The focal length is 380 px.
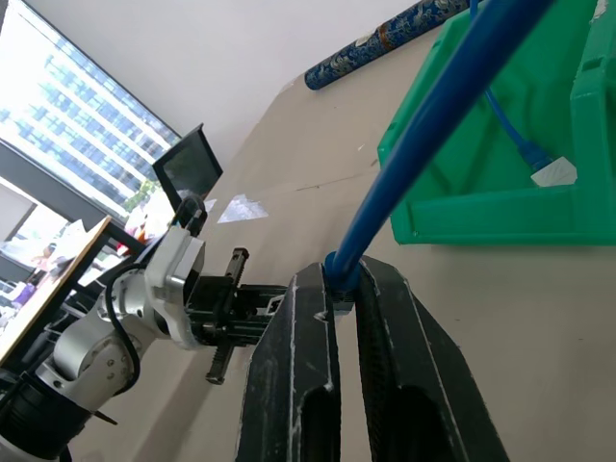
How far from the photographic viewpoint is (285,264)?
0.37m

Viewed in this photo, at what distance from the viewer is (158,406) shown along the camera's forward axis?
357 mm

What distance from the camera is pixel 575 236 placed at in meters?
0.17

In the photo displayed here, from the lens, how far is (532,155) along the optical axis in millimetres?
224

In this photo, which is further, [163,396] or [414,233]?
[163,396]

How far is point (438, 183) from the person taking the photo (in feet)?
0.79

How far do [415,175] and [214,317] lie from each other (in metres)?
0.23

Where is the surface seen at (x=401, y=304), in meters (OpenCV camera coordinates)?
(0.019, 0.014, 0.071)

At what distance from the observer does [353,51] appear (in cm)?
60.1

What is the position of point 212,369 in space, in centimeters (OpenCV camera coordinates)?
(-6.6, 10.1, 27.8)

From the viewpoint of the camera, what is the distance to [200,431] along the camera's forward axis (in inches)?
11.76

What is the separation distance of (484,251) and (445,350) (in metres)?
0.18

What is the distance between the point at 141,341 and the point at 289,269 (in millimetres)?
140

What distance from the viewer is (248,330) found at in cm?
27.1

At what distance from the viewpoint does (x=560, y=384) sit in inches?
6.11

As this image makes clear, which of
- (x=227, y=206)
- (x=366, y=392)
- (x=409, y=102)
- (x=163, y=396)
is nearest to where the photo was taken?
(x=366, y=392)

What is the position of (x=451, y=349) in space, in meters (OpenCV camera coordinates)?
(0.026, 0.020, 0.065)

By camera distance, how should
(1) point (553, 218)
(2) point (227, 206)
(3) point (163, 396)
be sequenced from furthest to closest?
(2) point (227, 206)
(3) point (163, 396)
(1) point (553, 218)

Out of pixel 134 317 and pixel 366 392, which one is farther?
pixel 134 317

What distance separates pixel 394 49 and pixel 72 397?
22.33 inches

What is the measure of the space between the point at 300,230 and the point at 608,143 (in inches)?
10.74

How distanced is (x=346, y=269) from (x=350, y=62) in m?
0.60
